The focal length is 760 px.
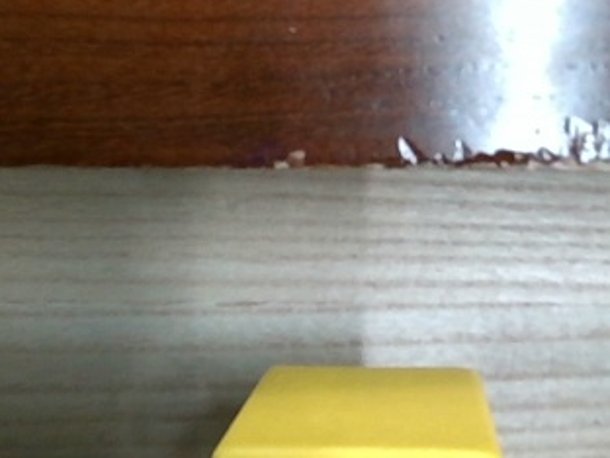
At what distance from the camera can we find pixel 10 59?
0.146 metres

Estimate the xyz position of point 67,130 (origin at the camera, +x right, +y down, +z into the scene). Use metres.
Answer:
(-0.043, -0.018, 0.147)

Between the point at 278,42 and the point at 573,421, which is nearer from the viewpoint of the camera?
the point at 278,42

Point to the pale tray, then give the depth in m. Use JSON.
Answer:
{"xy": [438, 302], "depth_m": 0.237}

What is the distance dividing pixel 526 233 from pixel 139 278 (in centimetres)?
12.0

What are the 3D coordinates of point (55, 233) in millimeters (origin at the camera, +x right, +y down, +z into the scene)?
(-71, 2, 233)

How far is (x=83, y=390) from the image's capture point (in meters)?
0.238

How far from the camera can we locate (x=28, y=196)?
0.232m

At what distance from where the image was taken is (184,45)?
144 millimetres

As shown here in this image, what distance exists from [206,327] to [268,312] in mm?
19

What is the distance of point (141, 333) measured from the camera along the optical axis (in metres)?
0.237

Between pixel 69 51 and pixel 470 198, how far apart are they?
13.1cm

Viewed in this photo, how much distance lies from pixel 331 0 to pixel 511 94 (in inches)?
1.52

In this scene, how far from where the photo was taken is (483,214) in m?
0.234

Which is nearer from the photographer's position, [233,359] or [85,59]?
[85,59]

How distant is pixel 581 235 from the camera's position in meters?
0.236

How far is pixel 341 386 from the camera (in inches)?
6.33

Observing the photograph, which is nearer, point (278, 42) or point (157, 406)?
point (278, 42)
